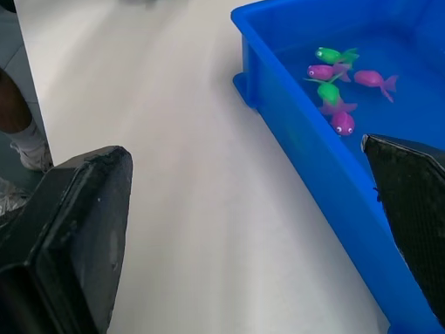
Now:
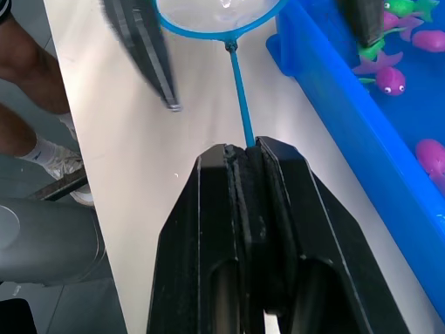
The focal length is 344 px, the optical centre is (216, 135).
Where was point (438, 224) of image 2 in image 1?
[377, 219]
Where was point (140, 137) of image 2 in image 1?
hidden
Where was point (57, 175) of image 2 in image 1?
out of view
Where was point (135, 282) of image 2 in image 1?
hidden
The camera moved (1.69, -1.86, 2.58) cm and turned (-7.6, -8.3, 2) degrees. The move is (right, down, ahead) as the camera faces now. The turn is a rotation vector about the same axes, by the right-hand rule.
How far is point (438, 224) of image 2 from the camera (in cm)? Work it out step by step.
Match in image 1: (377, 219)
Lens distortion: small
With the camera's turn undone = (377, 219) rotated by (7.6, 8.3, -2) degrees = (440, 170)
Shift in y = 170 - 224 = -54 px
Pixels from centre = 170 - 135 = 35 px
Depth = (focal length · move down - pixels from centre · move ahead) / shift = (344 · (-1.86) - 35 · 2.58) / (-54) = (-639.84 - 90.3) / (-54) = -730.14 / (-54) = 13.5 cm
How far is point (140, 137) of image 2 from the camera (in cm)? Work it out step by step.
Match in image 1: hidden, so can't triangulate
Depth by eye ≈ 27.1 cm
